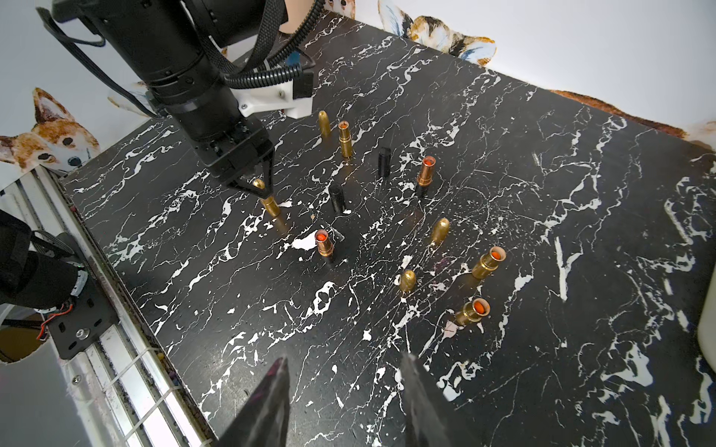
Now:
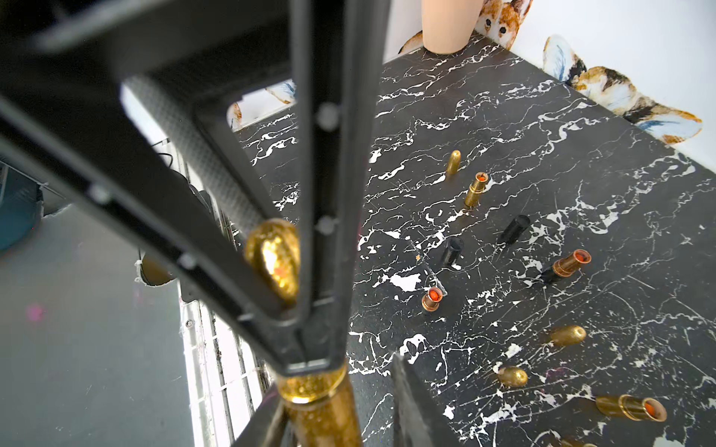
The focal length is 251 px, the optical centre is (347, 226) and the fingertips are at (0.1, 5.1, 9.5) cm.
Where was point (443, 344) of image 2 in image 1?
[350, 281]
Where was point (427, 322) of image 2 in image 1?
[332, 268]
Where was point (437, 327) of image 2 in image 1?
[342, 269]
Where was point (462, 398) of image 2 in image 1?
[375, 319]
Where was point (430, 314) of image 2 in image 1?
[332, 260]
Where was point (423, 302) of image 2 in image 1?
[320, 250]
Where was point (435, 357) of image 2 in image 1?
[345, 295]
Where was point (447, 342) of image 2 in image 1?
[353, 278]
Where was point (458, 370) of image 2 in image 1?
[366, 297]
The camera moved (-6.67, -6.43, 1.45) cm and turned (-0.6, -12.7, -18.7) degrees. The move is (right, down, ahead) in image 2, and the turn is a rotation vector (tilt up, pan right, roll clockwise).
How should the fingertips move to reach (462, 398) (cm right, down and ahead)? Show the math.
Match in image 1: (375, 319)
Lens distortion: small, but non-square pixels can throw off triangulation
Depth by eye ~ 28.7 cm
Right of the camera ~ 13.2 cm
Down from the camera ~ 18.5 cm
From the fingertips = (right, down, depth) - fingertips = (13.2, 18.5, 28.7) - (0.1, 5.1, 9.5) = (13.1, 13.4, 19.2) cm
Between the fingers? no
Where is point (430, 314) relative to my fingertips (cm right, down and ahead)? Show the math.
Match in image 1: (332, 260)
Lens distortion: small, but non-square pixels can throw off triangulation
Depth by eye ~ 33.4 cm
Right of the camera ~ 11.1 cm
Down from the camera ~ 11.0 cm
From the fingertips = (right, down, depth) - fingertips = (11.1, 11.0, 33.4) - (0.1, 5.1, 9.5) = (11.0, 5.9, 23.9) cm
Between the fingers? no
